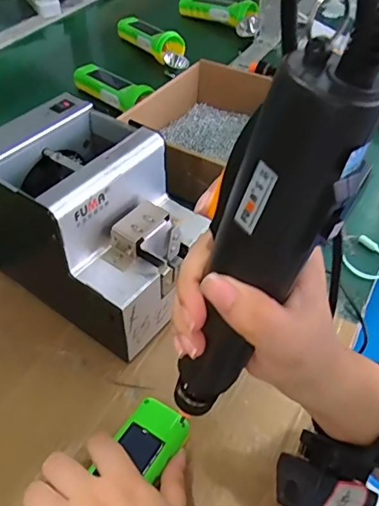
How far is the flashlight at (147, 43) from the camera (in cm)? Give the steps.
Opposite edges: (125, 17), (184, 55)
Real size ≈ 12.1 cm
Size in pixels = sqrt((184 - 125)^2 + (55 - 17)^2) = 70 px
Focal length ≈ 480 px
Depth = focal length * real size / size in pixels = 480 * 12.1 / 70 = 83.0 cm
